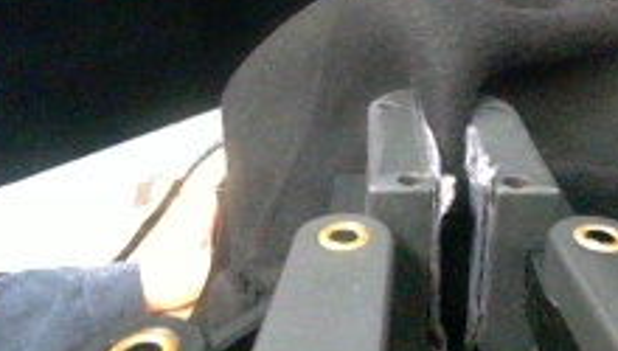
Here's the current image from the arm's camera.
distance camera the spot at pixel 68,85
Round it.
57 inches
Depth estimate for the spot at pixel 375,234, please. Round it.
3 inches
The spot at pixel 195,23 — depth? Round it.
56 inches
